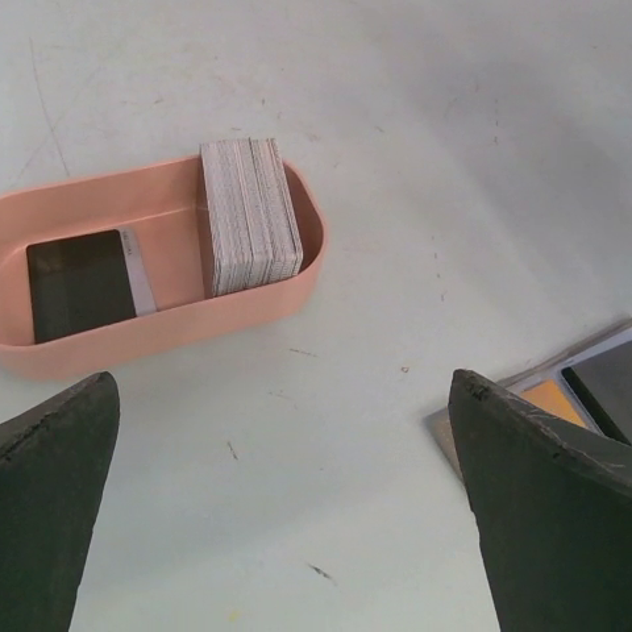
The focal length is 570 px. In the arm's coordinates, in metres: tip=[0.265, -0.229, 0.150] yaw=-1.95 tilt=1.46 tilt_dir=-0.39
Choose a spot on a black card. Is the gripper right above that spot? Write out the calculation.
Black card: pixel (83, 302)
Going straight down, the gripper lands at: (259, 517)
Gap right in the picture ≈ -0.101 m
Gap up in the picture ≈ 0.112 m
Picture right, in the arm's axes = (cos(yaw), sin(yaw)) = (cos(-1.95), sin(-1.95)) = (-0.370, -0.929)
Picture up, in the arm's axes = (-sin(yaw), cos(yaw)) = (0.929, -0.370)
Move = gap right × picture right + gap up × picture up = -0.101 × (-0.370, -0.929) + 0.112 × (0.929, -0.370) = (0.141, 0.052) m
New position = tip + move = (0.265, -0.229) + (0.141, 0.052) = (0.406, -0.177) m
Distance to move = √(0.141² + 0.052²) = 0.150 m
Lined up (within 0.02 m)? 0.150 ≥ 0.02, so no
